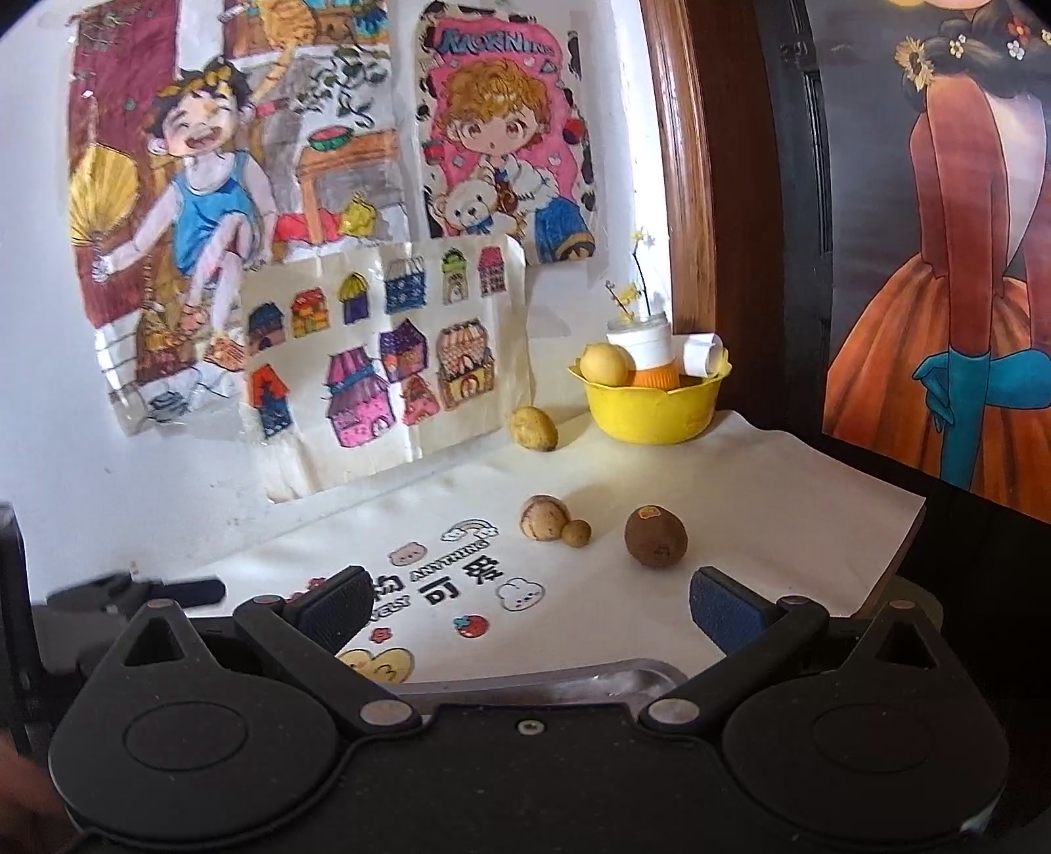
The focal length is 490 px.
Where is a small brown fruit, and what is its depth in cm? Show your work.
Pixel: (655, 535)
Endpoints: (629, 516), (681, 558)
Size in pixels = √((681 - 629)² + (558 - 516)²) = 67 px
Real size ≈ 6.1 cm
Depth = focal length × real size / size in pixels = 490 × 6.1 / 67 = 44.6 cm
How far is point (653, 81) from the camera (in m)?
0.54
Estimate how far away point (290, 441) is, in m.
0.51
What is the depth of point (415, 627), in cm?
40.0
